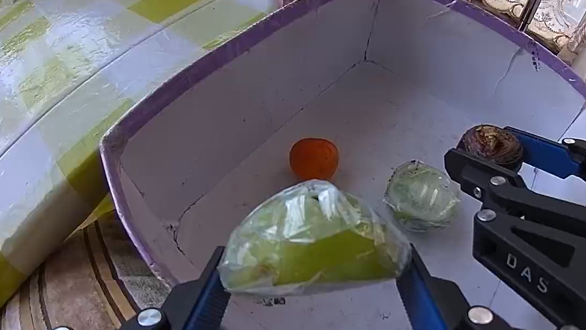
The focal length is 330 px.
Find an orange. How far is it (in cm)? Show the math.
Position in the image: (313, 158)
Edges: (289, 159), (338, 159)
Span in the image = 338 - 289 = 49 px
Actual span ≈ 3.8 cm
Distance = focal length * actual span / span in the image = 330 * 3.8 / 49 = 25.6 cm
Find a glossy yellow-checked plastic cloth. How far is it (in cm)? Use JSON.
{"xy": [55, 13], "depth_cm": 22.3}
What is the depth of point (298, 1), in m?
0.221
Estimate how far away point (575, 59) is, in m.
1.216
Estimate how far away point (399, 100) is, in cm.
33.5
